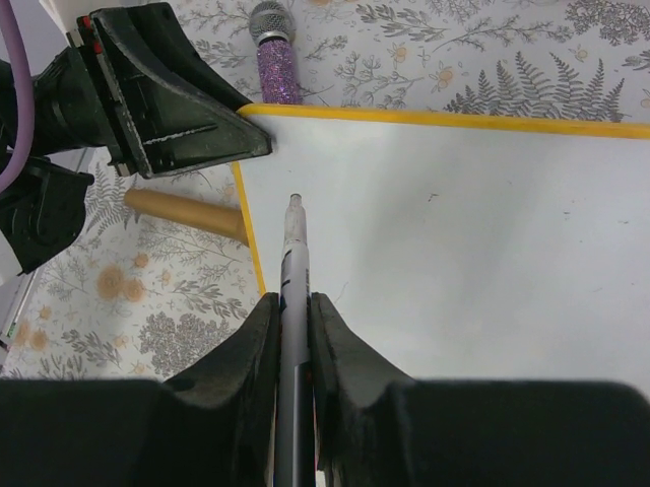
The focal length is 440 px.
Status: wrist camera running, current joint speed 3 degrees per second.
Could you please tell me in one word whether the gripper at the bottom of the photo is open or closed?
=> Closed
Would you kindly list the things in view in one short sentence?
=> A white board with yellow edges, a microphone with a glittery purple handle, a tan cylinder, a pen-like marker, black grippers and a floral-patterned surface are in view.
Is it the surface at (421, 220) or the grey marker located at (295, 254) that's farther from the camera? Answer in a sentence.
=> That's the surface at (421, 220).
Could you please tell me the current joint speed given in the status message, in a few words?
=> 3 degrees per second
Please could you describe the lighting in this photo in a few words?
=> Fairly even, slightly dim lighting
